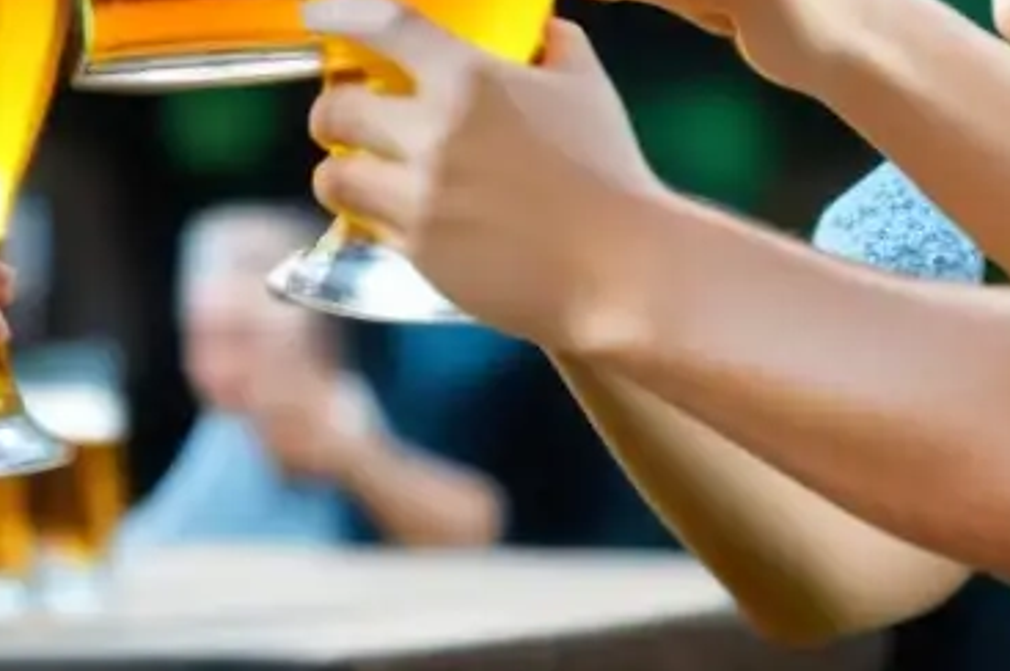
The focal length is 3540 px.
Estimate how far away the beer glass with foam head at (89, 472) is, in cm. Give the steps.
Edges: (67, 343), (94, 608)
Physical size: about 21.9 cm
Apparent size = sqrt((94 - 67)^2 + (608 - 343)^2) = 266 px
Distance = focal length * physical size / apparent size = 3540 * 21.9 / 266 = 291.5 cm
